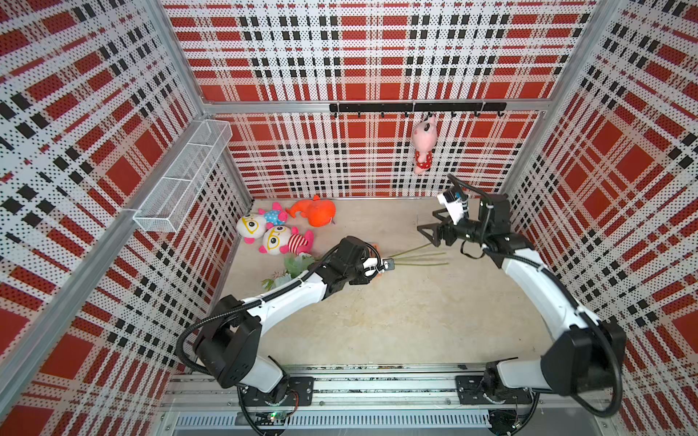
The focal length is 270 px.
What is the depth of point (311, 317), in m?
0.894
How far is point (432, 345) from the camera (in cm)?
83.5
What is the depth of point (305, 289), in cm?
55.2
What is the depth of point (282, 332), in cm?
85.7
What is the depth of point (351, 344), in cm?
83.8
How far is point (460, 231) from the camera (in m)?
0.693
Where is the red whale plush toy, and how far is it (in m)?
(319, 212), 1.098 m
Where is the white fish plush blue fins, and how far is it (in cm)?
(250, 225), 104.6 cm
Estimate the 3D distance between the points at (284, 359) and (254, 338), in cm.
45.0
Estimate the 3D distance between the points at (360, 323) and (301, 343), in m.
0.197
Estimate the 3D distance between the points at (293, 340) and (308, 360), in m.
0.082
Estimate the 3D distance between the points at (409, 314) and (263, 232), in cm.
63.5
